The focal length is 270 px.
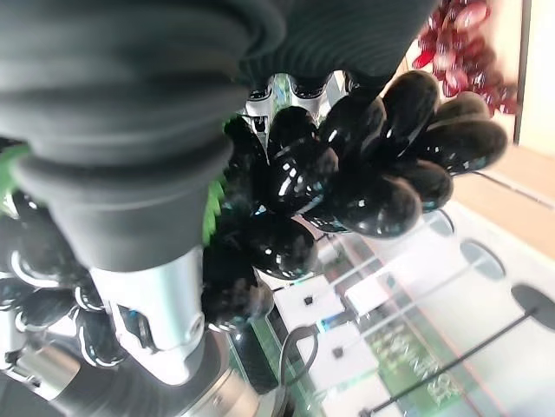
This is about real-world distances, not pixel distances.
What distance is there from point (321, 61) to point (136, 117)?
58mm

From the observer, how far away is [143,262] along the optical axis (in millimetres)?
71

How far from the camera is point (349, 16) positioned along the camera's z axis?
0.066m

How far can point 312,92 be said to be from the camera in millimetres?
135

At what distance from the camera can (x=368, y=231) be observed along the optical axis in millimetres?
83

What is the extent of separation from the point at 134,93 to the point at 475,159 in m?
0.103

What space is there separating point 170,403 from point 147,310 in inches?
7.81

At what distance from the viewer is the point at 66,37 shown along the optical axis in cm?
4.0

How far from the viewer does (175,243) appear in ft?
0.233

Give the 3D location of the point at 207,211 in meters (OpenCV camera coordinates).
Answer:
(-0.019, -0.003, 0.092)

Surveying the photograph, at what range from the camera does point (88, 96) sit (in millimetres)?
45

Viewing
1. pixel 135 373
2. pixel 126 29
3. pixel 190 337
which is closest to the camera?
pixel 126 29

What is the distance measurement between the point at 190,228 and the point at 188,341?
0.150ft

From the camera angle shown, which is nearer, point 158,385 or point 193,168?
point 193,168

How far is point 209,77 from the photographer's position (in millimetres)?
54

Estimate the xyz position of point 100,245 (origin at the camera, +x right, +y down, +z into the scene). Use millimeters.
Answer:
(-39, 6, 66)

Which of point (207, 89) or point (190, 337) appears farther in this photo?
point (190, 337)

